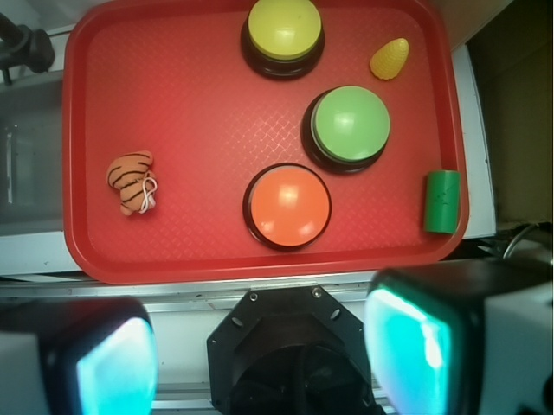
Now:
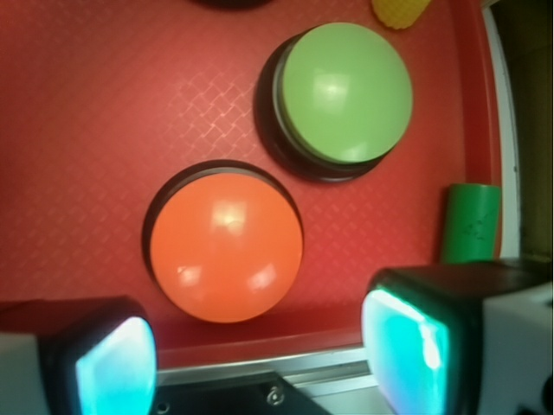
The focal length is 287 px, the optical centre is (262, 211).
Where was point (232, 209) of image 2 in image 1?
[290, 190]
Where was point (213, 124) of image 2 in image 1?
[278, 144]
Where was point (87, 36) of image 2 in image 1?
[211, 101]
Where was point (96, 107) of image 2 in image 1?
[217, 138]
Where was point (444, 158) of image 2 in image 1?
[425, 156]
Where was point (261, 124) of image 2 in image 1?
[305, 142]
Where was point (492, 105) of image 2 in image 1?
[455, 119]
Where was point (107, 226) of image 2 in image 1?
[223, 200]
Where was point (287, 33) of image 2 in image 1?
[319, 89]
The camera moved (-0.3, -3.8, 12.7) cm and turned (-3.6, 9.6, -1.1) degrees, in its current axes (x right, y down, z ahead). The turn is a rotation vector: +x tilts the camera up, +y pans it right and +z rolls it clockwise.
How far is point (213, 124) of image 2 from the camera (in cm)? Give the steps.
Match in image 1: (278, 144)
Lens distortion: small
Without the rotation = (278, 144) rotated by (3.6, -9.6, 1.1) degrees = (231, 124)
Parallax in x = 231 - 213 = 18 px
Pixels from centre = 231 - 262 = -31 px
Depth = (focal length × move right - pixels from centre × move ahead) / parallax = (287 × (-0.3) - (-31) × 12.7) / 18 = (-86.1 - (-393.7)) / 18 = 307.6 / 18 = 17.1 cm
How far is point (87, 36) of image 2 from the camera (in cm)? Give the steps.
Match in image 1: (211, 101)
Lens distortion: too large to triangulate
Estimated depth ≈ 14.4 cm
